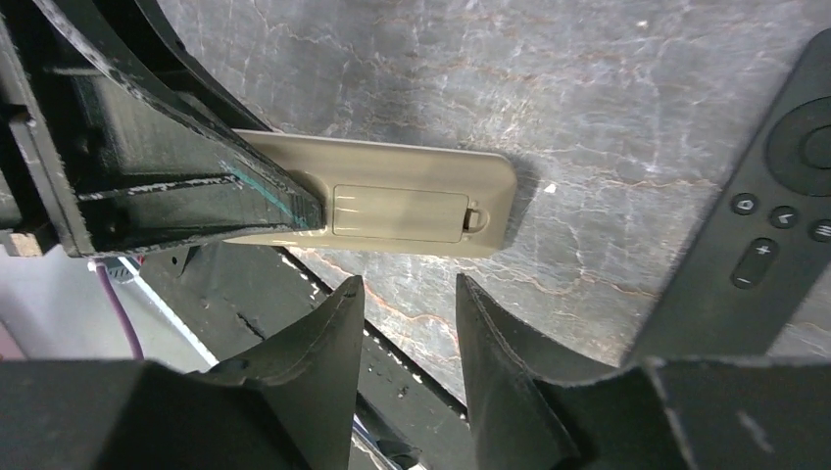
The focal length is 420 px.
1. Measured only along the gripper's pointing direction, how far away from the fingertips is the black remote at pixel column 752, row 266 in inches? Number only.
0.3
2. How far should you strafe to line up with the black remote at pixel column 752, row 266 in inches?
right 4.9
